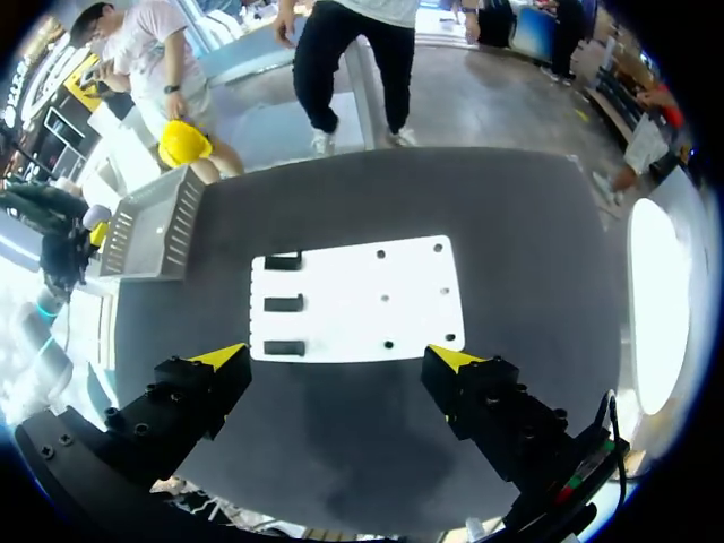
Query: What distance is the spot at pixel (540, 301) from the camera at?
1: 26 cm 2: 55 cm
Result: 1
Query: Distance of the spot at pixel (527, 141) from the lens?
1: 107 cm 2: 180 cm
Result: 1
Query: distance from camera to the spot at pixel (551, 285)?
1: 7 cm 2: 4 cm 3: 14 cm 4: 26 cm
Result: 4
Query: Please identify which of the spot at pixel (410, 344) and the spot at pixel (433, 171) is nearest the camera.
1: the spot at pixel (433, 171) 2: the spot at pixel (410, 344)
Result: 2
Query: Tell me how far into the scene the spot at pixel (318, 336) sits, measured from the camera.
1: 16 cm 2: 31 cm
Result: 2
